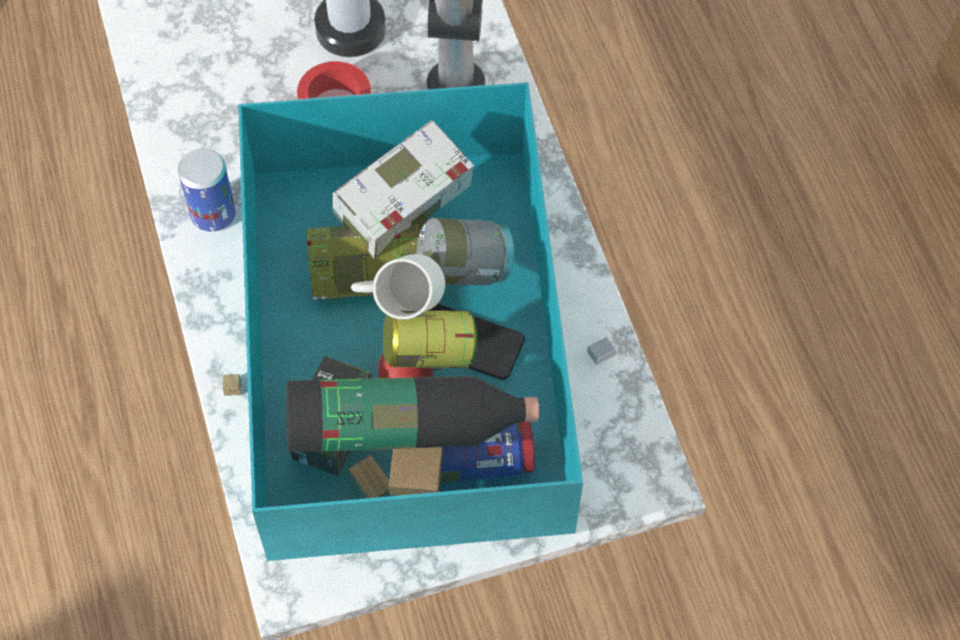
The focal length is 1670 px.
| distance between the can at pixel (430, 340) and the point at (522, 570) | 0.93 m |
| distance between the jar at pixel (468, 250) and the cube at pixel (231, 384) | 0.37 m |
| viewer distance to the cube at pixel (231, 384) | 2.24 m |
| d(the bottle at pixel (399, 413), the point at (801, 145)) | 1.63 m |
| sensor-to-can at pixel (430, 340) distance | 2.14 m |
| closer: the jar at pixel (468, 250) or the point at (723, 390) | The jar at pixel (468, 250) |
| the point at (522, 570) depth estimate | 2.95 m |
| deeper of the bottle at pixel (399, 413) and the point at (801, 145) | The point at (801, 145) |
